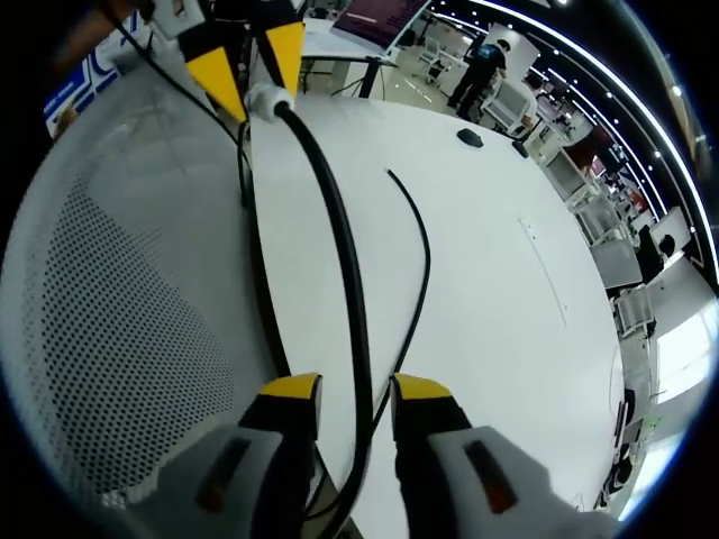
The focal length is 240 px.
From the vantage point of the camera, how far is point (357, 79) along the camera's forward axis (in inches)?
59.52

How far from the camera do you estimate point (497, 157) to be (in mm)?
621

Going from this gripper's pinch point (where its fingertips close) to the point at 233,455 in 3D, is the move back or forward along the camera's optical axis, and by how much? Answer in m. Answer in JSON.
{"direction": "back", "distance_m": 0.081}

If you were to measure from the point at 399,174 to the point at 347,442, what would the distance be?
0.42 m

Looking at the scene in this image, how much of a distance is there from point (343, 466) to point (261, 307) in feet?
0.67

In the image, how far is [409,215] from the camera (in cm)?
36.6

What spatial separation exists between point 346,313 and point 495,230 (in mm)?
363

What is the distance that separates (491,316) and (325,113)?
523mm

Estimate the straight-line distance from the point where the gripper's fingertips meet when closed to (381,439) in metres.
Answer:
0.15

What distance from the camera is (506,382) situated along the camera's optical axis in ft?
0.94

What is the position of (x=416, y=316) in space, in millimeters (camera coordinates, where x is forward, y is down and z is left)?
(291, 56, -73)

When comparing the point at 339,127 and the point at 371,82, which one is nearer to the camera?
the point at 339,127

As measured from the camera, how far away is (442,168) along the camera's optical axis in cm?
46.1

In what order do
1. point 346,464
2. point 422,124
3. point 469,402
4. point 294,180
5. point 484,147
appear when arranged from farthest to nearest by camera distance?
1. point 484,147
2. point 422,124
3. point 294,180
4. point 469,402
5. point 346,464

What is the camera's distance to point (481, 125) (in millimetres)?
2567

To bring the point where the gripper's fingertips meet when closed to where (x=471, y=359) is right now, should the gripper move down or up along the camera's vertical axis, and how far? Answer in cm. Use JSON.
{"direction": "down", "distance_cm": 6.0}

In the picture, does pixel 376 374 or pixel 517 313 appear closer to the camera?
pixel 376 374

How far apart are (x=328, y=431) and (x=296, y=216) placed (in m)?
0.27

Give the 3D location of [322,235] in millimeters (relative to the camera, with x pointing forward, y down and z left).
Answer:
(305, -48, 47)

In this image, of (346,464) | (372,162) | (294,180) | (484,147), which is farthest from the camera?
(484,147)

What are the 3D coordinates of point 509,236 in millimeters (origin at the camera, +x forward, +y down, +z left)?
(436, -78, -327)

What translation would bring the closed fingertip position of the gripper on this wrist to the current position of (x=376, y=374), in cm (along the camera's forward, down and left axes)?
(12.3, 5.3, -1.6)

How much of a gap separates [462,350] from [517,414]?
17.0 cm

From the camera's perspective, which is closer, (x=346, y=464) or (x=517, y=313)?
(x=346, y=464)

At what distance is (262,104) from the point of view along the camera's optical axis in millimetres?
89

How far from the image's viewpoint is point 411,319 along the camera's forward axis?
289mm

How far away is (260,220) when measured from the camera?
0.943 feet
